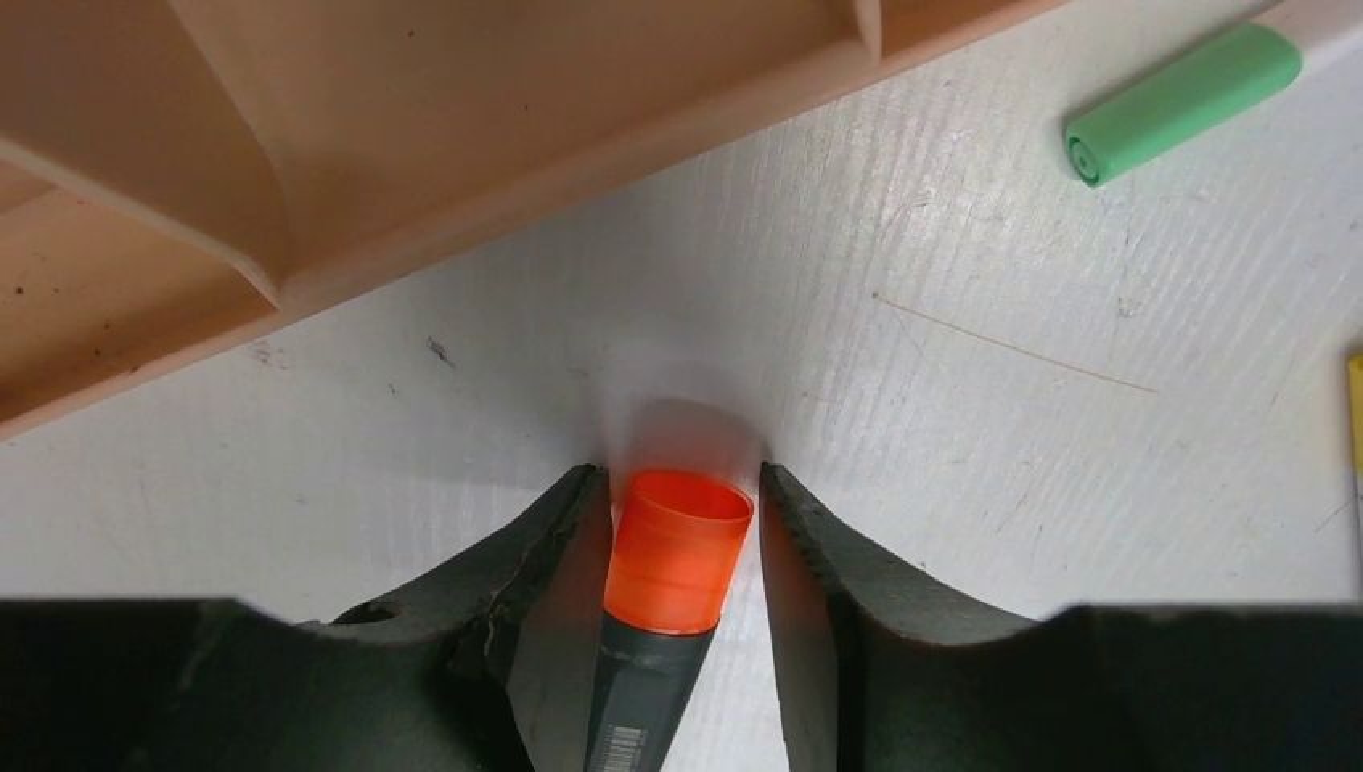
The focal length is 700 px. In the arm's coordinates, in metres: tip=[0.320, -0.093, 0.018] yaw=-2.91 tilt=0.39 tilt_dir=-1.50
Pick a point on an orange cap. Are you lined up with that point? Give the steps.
Orange cap: pixel (679, 550)
Where the gripper would land: (684, 478)
Offset right in the picture ≈ -0.002 m
Offset up in the picture ≈ -0.004 m
Picture right, in the arm's axes = (cos(yaw), sin(yaw)) = (cos(-2.91), sin(-2.91)) = (-0.973, -0.230)
Picture up, in the arm's axes = (-sin(yaw), cos(yaw)) = (0.230, -0.973)
Move = offset right × picture right + offset up × picture up = -0.002 × (-0.973, -0.230) + (-0.004) × (0.230, -0.973) = (0.001, 0.004) m
New position = tip + move = (0.320, -0.093) + (0.001, 0.004) = (0.321, -0.089) m
Length of the move = √(0.001² + 0.004²) = 0.004 m
Lined up (within 0.02 m)? 0.004 < 0.02, so yes
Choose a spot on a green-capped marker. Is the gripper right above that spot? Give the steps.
Green-capped marker: pixel (1182, 102)
Where the gripper would land: (684, 478)
Offset right in the picture ≈ 0.080 m
Offset up in the picture ≈ 0.076 m
Picture right, in the arm's axes = (cos(yaw), sin(yaw)) = (cos(-2.91), sin(-2.91)) = (-0.973, -0.230)
Picture up, in the arm's axes = (-sin(yaw), cos(yaw)) = (0.230, -0.973)
Move = offset right × picture right + offset up × picture up = 0.080 × (-0.973, -0.230) + 0.076 × (0.230, -0.973) = (-0.060, -0.092) m
New position = tip + move = (0.320, -0.093) + (-0.060, -0.092) = (0.260, -0.185) m
Length of the move = √((-0.060)² + (-0.092)²) = 0.110 m
Lined up (within 0.02 m)? 0.110 ≥ 0.02, so no
